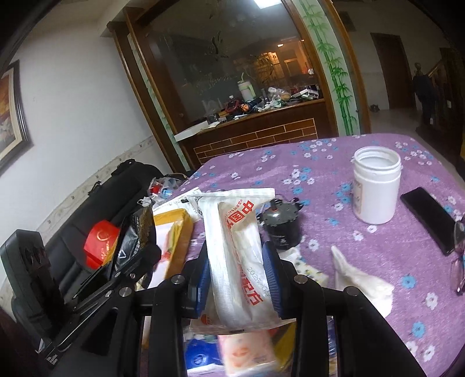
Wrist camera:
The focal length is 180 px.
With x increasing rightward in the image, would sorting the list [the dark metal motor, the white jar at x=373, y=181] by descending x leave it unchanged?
no
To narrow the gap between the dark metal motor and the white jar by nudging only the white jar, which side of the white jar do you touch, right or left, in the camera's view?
right
